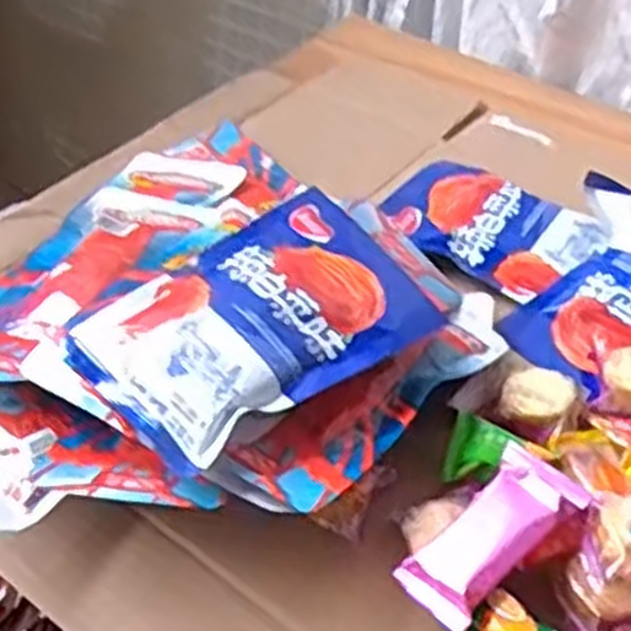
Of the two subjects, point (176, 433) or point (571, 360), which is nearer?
point (176, 433)

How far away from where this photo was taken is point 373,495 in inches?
19.82

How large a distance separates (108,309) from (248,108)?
0.331 m

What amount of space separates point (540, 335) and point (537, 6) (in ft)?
1.120

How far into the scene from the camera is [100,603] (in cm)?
48.9

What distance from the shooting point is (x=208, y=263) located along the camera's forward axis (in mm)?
536

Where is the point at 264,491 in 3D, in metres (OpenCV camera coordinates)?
(-0.024, 0.082, 0.444)

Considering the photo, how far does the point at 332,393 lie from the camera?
0.507m

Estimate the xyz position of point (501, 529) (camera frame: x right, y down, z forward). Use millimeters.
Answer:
(86, 100, 451)

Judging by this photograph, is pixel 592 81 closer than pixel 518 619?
No

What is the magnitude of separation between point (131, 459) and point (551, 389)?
0.769ft

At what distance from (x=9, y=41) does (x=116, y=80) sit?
0.189 metres

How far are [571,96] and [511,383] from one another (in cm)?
38.3

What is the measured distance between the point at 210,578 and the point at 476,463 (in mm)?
153

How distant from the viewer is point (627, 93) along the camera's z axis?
0.819 meters

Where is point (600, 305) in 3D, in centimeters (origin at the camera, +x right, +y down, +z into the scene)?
(17.5, -0.6, 60.5)

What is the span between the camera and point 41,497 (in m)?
0.483

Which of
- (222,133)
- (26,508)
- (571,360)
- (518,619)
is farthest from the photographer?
(222,133)

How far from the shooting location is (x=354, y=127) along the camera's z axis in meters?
0.783

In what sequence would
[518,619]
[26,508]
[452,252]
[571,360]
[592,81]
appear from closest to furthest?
[518,619] → [26,508] → [571,360] → [452,252] → [592,81]

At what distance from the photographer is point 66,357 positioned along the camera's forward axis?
0.500 meters

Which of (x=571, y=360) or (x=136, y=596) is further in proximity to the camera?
(x=571, y=360)

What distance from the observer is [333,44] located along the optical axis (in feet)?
2.870
